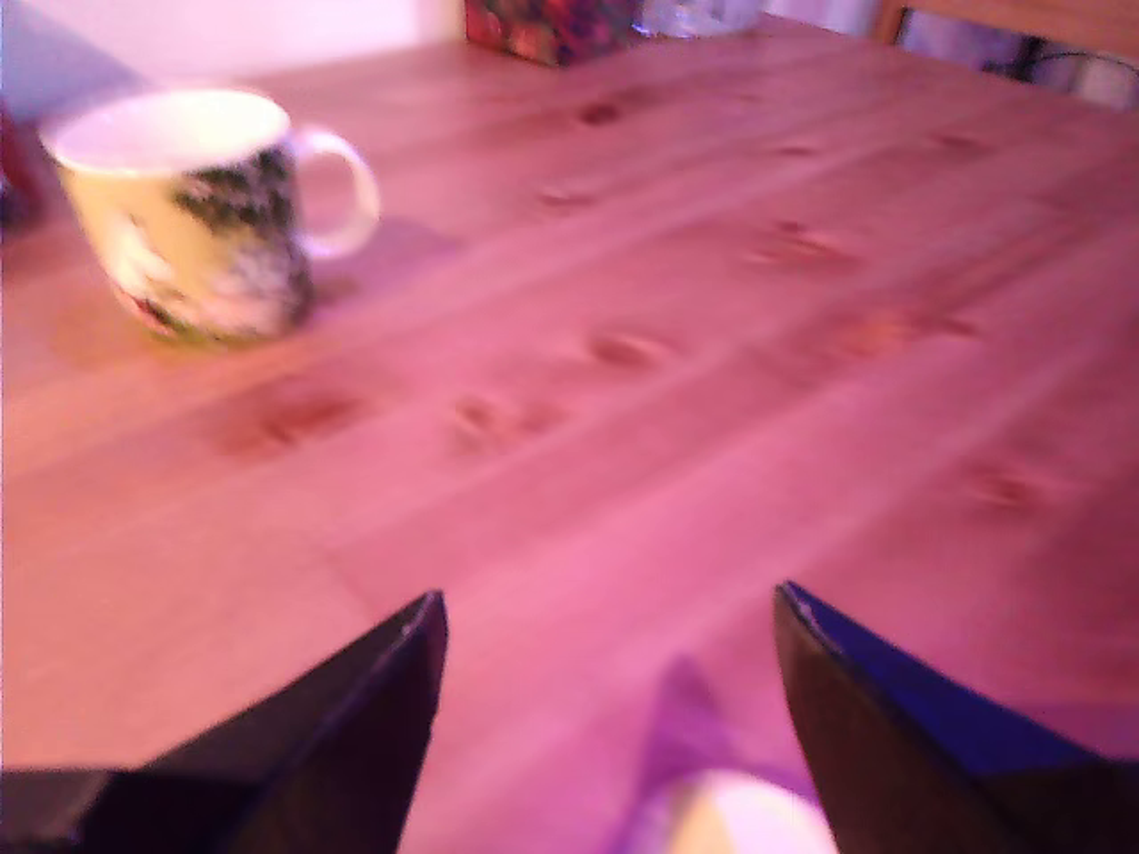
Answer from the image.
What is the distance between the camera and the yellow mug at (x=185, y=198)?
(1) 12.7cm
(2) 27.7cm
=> 2
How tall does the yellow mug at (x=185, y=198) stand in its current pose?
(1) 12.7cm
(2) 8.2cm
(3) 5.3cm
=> 2
